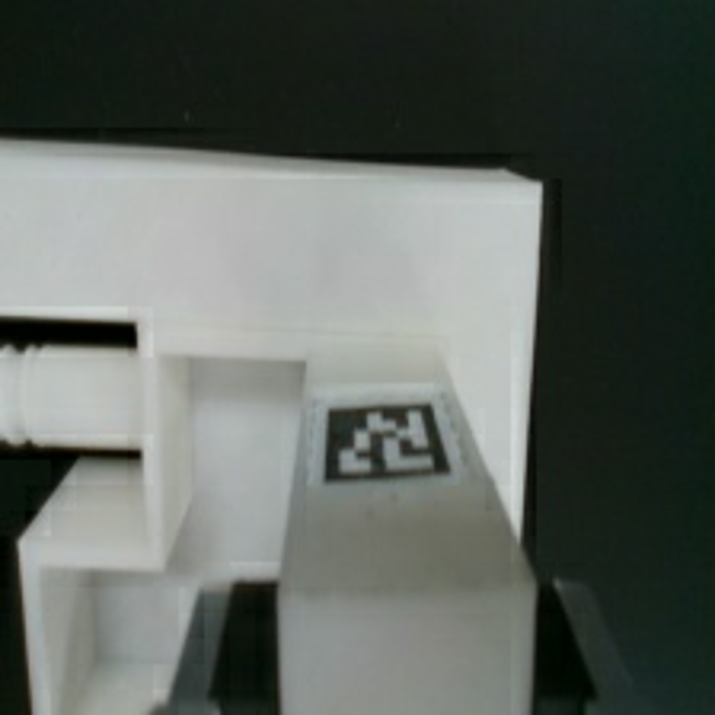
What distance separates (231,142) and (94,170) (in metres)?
0.037

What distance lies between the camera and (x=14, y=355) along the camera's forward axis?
0.426 feet

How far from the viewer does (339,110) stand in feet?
0.449

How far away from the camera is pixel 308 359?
11.5cm

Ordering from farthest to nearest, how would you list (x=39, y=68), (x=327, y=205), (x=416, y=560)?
(x=39, y=68), (x=327, y=205), (x=416, y=560)

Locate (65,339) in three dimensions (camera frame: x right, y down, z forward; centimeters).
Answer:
(-8.3, -0.2, 14.1)

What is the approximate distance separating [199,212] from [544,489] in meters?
0.110

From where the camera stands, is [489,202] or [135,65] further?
[135,65]

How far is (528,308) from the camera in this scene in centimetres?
11.6

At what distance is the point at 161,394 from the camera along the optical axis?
120mm

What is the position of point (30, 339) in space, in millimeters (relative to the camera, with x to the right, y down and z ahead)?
(-93, -2, 141)

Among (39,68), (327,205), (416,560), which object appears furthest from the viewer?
(39,68)

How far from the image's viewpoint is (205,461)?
0.482 ft

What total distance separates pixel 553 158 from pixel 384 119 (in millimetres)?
48

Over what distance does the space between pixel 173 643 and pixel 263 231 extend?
86 millimetres

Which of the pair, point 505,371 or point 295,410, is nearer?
point 505,371

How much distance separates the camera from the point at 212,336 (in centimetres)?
11.5

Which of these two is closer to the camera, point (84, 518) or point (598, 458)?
point (84, 518)

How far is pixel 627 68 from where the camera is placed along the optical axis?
138 millimetres

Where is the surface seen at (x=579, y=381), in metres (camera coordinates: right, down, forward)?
(0.065, 0.005, 0.151)

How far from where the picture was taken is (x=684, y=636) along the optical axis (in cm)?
16.4

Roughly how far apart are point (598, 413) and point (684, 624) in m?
0.053

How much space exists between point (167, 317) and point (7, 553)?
8.2 centimetres
